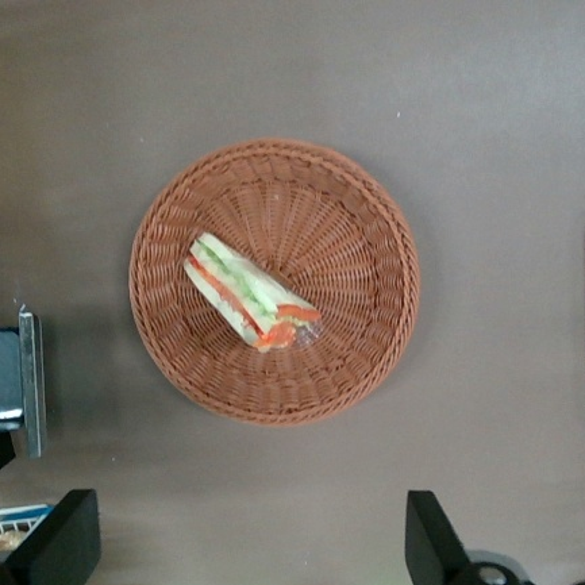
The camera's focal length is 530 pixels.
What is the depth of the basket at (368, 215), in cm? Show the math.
Real size ≈ 29.2 cm
Edge pixels: (129, 282), (419, 282)
Size in pixels = 419 - 129 = 290 px
Depth = focal length × real size / size in pixels = 530 × 29.2 / 290 = 53.4 cm
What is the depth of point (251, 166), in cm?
51.4
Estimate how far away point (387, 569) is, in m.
0.68
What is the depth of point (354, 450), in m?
0.63
